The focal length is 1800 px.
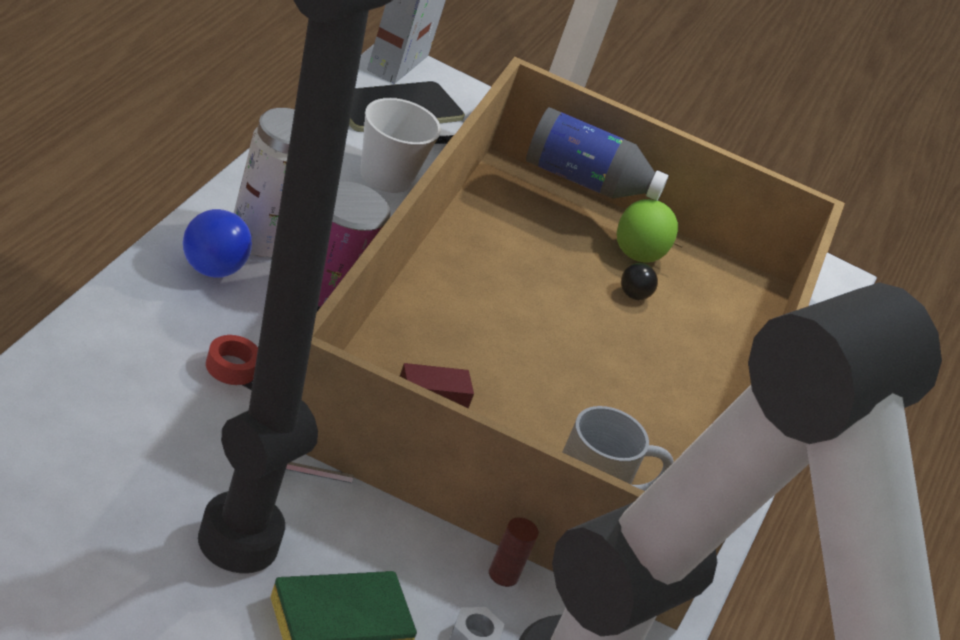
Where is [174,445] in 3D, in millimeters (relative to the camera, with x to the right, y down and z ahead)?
(-267, 110, 1571)

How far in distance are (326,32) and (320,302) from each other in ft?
1.908

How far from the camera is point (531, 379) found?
1774 mm

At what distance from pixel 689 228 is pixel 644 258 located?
11.1 cm

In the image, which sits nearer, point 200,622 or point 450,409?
point 200,622

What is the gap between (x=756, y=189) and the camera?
199.0 cm

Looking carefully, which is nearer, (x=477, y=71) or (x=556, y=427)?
(x=556, y=427)

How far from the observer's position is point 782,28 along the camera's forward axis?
397.8 cm

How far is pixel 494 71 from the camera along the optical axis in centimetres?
347.5

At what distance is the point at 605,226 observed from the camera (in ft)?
6.625

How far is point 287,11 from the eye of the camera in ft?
11.239

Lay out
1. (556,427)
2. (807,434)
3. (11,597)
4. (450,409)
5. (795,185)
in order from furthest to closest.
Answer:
1. (795,185)
2. (556,427)
3. (450,409)
4. (11,597)
5. (807,434)

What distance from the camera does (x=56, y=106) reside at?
297.9cm

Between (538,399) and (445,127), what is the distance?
1.517ft

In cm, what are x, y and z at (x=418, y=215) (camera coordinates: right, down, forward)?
(-6.1, -10.4, 179.8)

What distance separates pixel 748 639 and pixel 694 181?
0.776m

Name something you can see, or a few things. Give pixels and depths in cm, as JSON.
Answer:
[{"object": "hex key", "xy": [320, 472], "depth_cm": 158.8}, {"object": "bottle", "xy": [592, 158], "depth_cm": 194.1}]

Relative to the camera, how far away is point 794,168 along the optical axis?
3.520m
